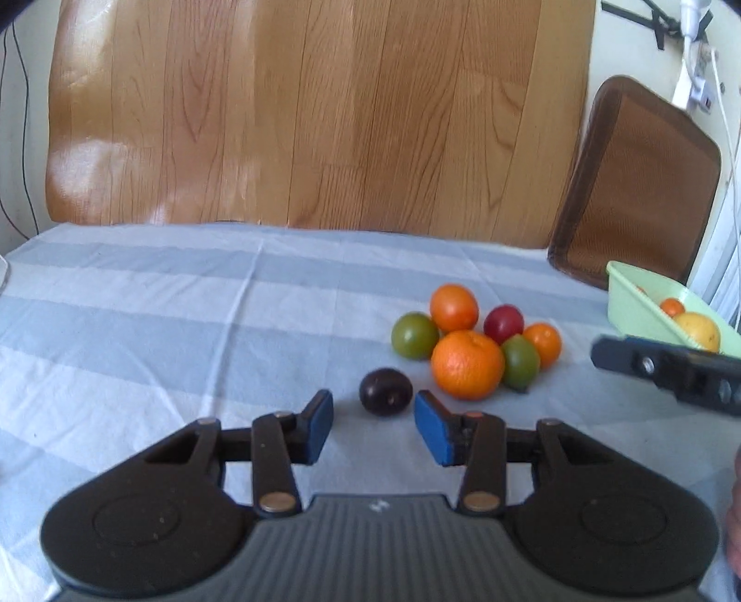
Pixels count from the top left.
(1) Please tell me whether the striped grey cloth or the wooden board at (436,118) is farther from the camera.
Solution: Farther: the wooden board
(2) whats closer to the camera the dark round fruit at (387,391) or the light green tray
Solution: the dark round fruit
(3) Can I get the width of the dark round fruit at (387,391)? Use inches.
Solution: 1.0 inches, roughly.
